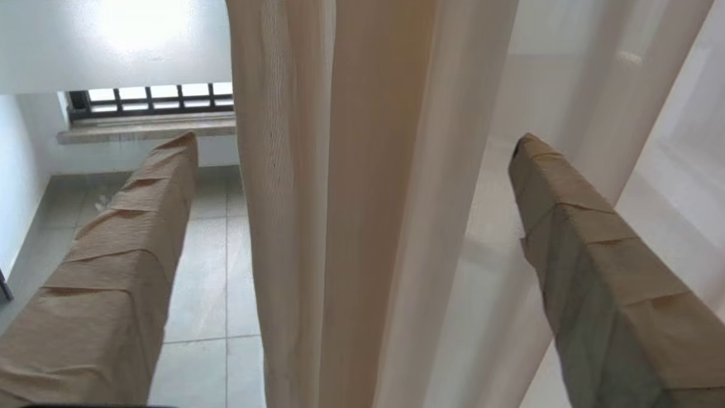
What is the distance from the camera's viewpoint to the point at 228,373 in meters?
1.48

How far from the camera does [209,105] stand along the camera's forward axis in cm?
195.5

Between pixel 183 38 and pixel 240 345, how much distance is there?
1.28 metres

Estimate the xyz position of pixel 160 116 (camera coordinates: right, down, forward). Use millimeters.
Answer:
(-722, -312, 1883)

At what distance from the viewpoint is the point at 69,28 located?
38.4 centimetres

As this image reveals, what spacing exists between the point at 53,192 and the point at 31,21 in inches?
68.66

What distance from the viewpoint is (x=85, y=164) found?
74.35 inches

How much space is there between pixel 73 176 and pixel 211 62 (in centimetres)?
179.5

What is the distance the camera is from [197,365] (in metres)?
1.49

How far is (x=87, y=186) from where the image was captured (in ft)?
6.31

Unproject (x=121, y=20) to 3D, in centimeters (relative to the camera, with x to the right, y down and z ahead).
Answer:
(-18.0, -13.8, 38.8)

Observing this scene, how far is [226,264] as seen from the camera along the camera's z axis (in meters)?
1.74

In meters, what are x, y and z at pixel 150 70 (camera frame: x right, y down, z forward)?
(-0.167, -0.105, 0.411)

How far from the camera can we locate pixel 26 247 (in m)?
1.69

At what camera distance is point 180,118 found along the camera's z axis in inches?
73.97

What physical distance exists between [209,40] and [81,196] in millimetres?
1723
